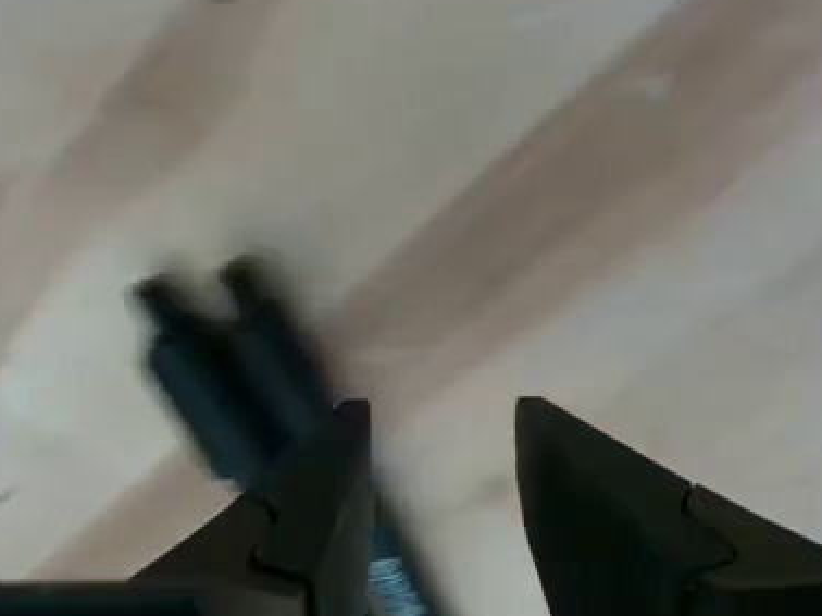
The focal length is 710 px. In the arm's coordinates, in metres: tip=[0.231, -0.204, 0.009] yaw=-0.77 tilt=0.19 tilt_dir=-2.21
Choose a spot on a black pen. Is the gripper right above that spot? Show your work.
Black pen: at (275, 364)
Spot straight below the gripper: (428, 356)
Error right in the image ~ -0.026 m
Error up in the image ~ 0.004 m
Image right, in the arm's axes = (cos(yaw), sin(yaw)) = (cos(-0.77), sin(-0.77)) = (0.718, -0.696)
Image up, in the arm's axes = (-sin(yaw), cos(yaw)) = (0.696, 0.718)
Move = error right * image right + error up * image up = -0.026 * (0.718, -0.696) + 0.004 * (0.696, 0.718) = (-0.016, 0.021) m
New position = tip + move = (0.231, -0.204) + (-0.016, 0.021) = (0.215, -0.183) m
Distance to move = sqrt((-0.016)**2 + 0.021**2) = 0.026 m
Lined up (within 0.02 m)? 0.026 >= 0.02, so no
